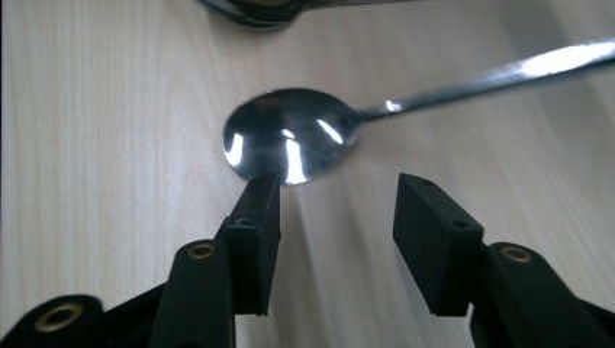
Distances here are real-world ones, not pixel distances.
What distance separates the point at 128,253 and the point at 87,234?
17 millimetres

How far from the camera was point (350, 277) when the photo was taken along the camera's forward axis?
0.394ft

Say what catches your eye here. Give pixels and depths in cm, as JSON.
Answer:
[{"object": "shiny bowl", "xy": [290, 145], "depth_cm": 11.3}]

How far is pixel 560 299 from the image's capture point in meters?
0.053

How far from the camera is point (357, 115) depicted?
137 mm

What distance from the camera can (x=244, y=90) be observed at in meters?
0.138

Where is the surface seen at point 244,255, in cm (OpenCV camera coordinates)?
(-1.4, 1.8, 7.0)

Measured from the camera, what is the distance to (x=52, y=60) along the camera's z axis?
5.29 inches

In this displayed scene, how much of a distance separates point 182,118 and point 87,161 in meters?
0.040

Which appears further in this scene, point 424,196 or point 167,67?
point 167,67

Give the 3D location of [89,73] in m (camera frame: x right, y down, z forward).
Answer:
(-0.093, -0.043, 0.134)

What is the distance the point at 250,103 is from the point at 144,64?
0.052 meters

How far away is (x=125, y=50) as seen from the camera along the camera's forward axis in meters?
0.138

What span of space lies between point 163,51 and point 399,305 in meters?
0.145

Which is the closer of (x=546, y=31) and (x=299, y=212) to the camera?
(x=299, y=212)

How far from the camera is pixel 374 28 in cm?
15.2

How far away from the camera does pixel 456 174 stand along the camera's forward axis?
13.5 centimetres

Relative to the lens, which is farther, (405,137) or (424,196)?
(405,137)
